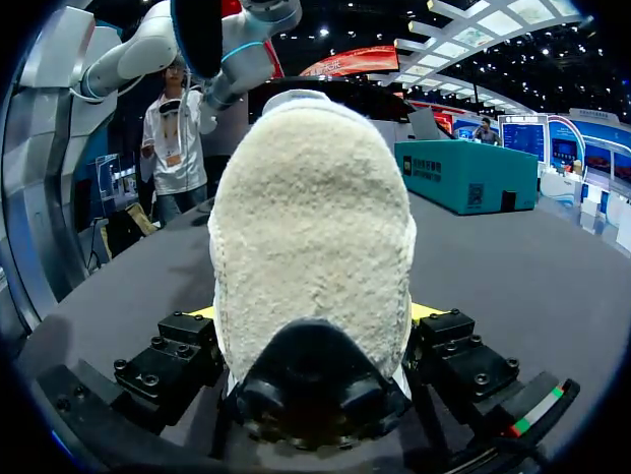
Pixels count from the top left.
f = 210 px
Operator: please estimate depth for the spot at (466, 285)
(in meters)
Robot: 0.160
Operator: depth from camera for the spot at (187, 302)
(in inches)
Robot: 6.5
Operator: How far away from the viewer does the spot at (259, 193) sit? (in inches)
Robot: 2.4
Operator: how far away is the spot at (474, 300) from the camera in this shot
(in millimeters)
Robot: 139
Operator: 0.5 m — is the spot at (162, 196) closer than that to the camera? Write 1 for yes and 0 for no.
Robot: 0
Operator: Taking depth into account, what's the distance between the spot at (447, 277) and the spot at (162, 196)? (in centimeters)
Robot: 136.4
